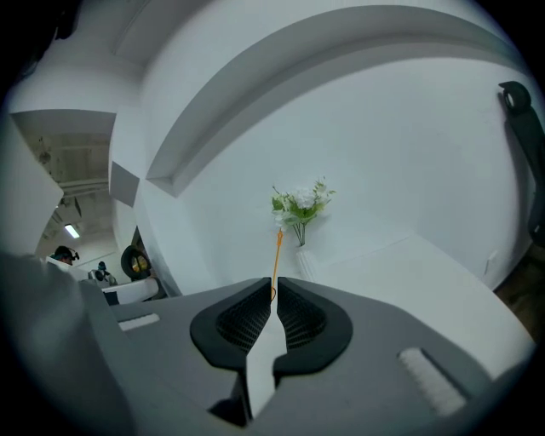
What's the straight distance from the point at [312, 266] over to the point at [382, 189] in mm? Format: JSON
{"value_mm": 312}
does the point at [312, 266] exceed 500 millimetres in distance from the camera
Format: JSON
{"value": false}
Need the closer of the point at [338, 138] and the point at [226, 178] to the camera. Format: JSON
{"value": "point at [338, 138]"}
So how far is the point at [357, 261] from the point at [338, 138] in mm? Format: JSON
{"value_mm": 392}
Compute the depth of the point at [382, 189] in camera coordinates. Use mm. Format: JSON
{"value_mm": 305}
